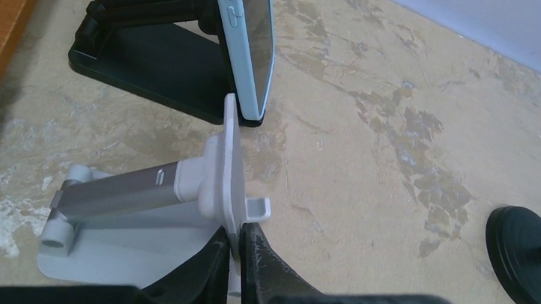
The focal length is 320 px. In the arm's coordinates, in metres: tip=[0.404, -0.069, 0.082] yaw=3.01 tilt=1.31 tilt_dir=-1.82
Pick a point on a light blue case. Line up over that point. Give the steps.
Light blue case: pixel (246, 81)
Going straight down, the gripper lands at: (204, 258)
Gap right in the picture ≈ 0.001 m
Gap up in the picture ≈ 0.092 m
Picture right, in the arm's axes = (cos(yaw), sin(yaw)) = (cos(3.01), sin(3.01)) = (-0.991, 0.131)
Picture up, in the arm's axes = (-sin(yaw), cos(yaw)) = (-0.131, -0.991)
Move = gap right × picture right + gap up × picture up = 0.001 × (-0.991, 0.131) + 0.092 × (-0.131, -0.991) = (-0.013, -0.091) m
Goal = tip + move = (0.404, -0.069) + (-0.013, -0.091) = (0.391, -0.160) m
Distance to move = √((-0.013)² + (-0.091)²) = 0.092 m
Lined up already (within 0.02 m)? 0.092 ≥ 0.02, so no
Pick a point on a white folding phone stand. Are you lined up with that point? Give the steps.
White folding phone stand: pixel (138, 240)
Going straight down, the gripper lands at: (204, 258)
Gap right in the picture ≈ -0.042 m
Gap up in the picture ≈ 0.003 m
Picture right, in the arm's axes = (cos(yaw), sin(yaw)) = (cos(3.01), sin(3.01)) = (-0.991, 0.131)
Picture up, in the arm's axes = (-sin(yaw), cos(yaw)) = (-0.131, -0.991)
Move = gap right × picture right + gap up × picture up = -0.042 × (-0.991, 0.131) + 0.003 × (-0.131, -0.991) = (0.041, -0.008) m
Goal = tip + move = (0.404, -0.069) + (0.041, -0.008) = (0.445, -0.077) m
Distance to move = √(0.041² + (-0.008)²) = 0.042 m
Lined up (within 0.02 m)? 0.042 ≥ 0.02, so no
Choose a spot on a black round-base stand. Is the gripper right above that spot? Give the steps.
Black round-base stand: pixel (530, 259)
Going straight down, the gripper lands at: (204, 258)
Gap right in the picture ≈ 0.327 m
Gap up in the picture ≈ 0.022 m
Picture right, in the arm's axes = (cos(yaw), sin(yaw)) = (cos(3.01), sin(3.01)) = (-0.991, 0.131)
Picture up, in the arm's axes = (-sin(yaw), cos(yaw)) = (-0.131, -0.991)
Move = gap right × picture right + gap up × picture up = 0.327 × (-0.991, 0.131) + 0.022 × (-0.131, -0.991) = (-0.327, 0.021) m
Goal = tip + move = (0.404, -0.069) + (-0.327, 0.021) = (0.077, -0.048) m
Distance to move = √((-0.327)² + 0.021²) = 0.328 m
Lined up (within 0.02 m)? 0.328 ≥ 0.02, so no
